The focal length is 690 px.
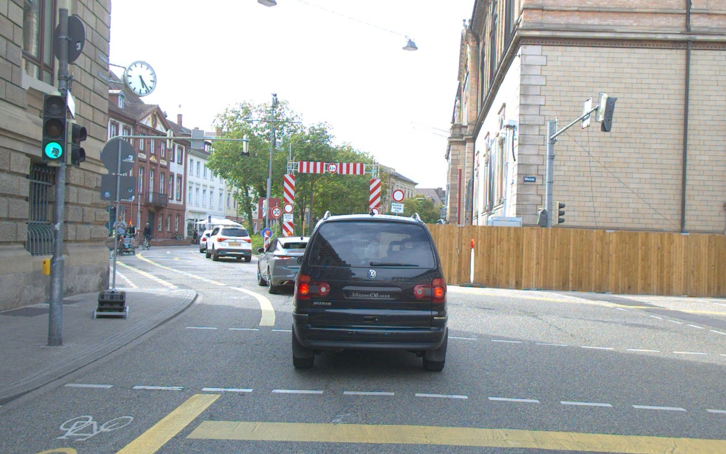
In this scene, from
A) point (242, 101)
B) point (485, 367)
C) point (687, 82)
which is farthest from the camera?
point (242, 101)

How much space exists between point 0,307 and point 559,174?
21964mm

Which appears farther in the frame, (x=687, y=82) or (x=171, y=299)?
(x=687, y=82)

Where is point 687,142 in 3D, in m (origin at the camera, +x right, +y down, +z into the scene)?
(13.16, -3.28, 27.78)

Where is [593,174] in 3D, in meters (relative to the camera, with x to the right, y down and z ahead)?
(9.40, -2.06, 28.04)

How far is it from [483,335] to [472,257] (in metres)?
12.2

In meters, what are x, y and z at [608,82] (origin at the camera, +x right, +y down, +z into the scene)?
(10.01, -5.63, 28.04)

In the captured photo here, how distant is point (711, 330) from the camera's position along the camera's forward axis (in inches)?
537

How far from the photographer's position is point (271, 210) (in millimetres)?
46992

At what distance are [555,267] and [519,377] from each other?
15972mm

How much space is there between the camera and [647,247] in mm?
22839

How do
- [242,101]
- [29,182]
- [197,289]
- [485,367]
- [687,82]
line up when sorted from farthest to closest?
[242,101], [687,82], [197,289], [29,182], [485,367]

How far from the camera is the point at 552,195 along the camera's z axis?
26195mm

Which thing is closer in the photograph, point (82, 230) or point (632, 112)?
point (82, 230)

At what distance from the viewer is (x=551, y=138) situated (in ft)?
85.9

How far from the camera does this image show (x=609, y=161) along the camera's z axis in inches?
1093

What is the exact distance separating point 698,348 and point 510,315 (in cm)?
430

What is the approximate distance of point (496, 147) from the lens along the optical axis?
37255 mm

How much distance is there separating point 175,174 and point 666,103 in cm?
5733

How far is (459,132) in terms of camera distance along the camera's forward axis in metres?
58.5

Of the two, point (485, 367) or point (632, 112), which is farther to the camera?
point (632, 112)

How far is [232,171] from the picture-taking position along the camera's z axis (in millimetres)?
53855

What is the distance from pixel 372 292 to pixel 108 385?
2.80 meters
